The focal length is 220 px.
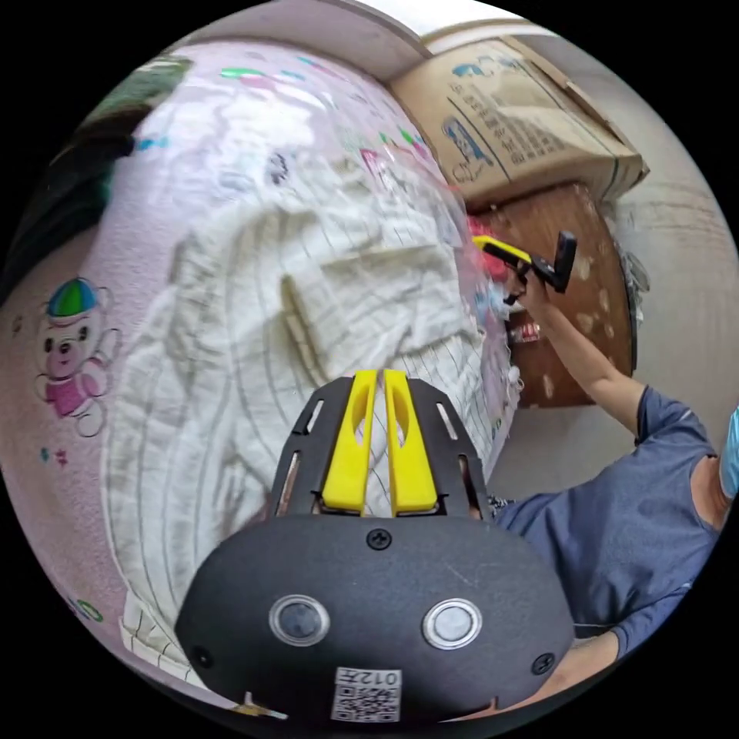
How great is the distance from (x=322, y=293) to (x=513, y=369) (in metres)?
1.004

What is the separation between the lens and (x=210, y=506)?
134 mm

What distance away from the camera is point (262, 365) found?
0.189 metres

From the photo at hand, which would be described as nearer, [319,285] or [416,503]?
[416,503]

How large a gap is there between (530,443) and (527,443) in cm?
2.9

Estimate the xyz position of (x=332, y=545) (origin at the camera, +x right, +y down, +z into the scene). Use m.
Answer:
(-0.011, 0.043, 0.044)

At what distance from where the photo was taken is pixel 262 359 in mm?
189

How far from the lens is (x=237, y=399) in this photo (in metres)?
0.168

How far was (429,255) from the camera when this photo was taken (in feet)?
1.300

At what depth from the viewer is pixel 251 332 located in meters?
0.180

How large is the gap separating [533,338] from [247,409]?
3.520 feet

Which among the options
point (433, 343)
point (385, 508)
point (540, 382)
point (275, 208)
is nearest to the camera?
point (275, 208)

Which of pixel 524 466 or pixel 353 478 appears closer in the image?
pixel 353 478

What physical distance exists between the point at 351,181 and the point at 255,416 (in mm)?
420

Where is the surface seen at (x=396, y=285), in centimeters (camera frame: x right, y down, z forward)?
(3.9, -15.4, 35.4)

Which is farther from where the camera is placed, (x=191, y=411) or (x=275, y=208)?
(x=275, y=208)

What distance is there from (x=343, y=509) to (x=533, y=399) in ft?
4.118

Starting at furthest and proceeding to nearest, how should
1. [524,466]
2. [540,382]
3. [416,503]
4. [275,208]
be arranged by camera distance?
[524,466] → [540,382] → [275,208] → [416,503]

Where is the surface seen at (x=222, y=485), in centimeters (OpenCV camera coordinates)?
(-13.4, 9.7, 14.7)

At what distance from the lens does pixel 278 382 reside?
0.202 meters

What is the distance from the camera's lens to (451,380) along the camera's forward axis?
436 mm

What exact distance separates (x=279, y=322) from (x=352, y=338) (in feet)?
0.346

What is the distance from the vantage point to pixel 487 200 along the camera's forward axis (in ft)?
2.317
